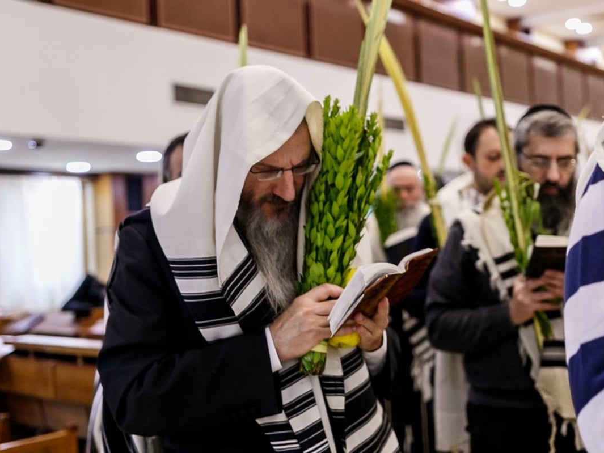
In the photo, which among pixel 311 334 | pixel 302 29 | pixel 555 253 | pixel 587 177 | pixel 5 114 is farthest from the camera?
pixel 302 29

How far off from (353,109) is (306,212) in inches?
10.7

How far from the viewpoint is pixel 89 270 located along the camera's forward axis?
1364 centimetres

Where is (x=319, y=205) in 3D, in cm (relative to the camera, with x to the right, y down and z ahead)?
(4, -5, 160)

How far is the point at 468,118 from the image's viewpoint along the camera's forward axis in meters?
12.7

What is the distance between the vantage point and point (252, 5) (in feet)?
30.2

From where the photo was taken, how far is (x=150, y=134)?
802 cm

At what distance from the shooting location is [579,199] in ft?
3.68

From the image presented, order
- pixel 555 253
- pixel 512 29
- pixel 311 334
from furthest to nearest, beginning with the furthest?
pixel 512 29 → pixel 555 253 → pixel 311 334

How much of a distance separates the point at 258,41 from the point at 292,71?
64 centimetres

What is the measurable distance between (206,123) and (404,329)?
2.35 m

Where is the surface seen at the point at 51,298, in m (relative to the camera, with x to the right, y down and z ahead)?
(-4.77, 1.37, 13.38)

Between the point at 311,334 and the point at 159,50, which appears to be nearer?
the point at 311,334

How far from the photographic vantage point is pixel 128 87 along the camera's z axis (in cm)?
777

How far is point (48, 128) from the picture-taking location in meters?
7.06

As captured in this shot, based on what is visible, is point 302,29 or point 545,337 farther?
point 302,29

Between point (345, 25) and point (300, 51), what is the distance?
3.48 feet

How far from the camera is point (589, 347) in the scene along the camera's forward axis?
1.02 meters

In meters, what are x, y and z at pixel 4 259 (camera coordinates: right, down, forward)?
(-5.44, 0.61, 12.87)

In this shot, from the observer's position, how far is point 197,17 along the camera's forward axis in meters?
8.62

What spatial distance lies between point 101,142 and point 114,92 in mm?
560

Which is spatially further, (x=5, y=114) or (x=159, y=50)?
(x=159, y=50)

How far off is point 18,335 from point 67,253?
6292 millimetres
